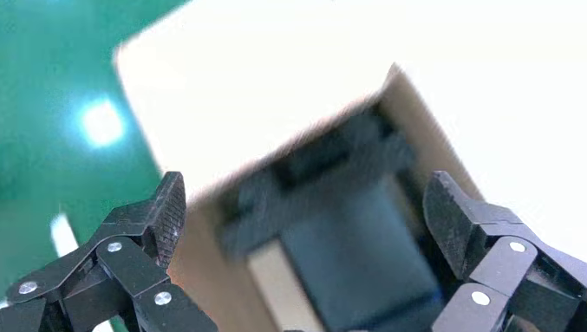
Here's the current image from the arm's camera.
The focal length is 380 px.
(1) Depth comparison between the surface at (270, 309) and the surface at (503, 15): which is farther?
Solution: surface at (270, 309)
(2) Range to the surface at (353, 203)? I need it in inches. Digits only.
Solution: 22.0
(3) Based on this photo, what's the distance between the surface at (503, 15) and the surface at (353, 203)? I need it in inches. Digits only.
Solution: 12.1
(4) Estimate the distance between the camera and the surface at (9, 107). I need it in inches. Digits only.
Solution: 24.2
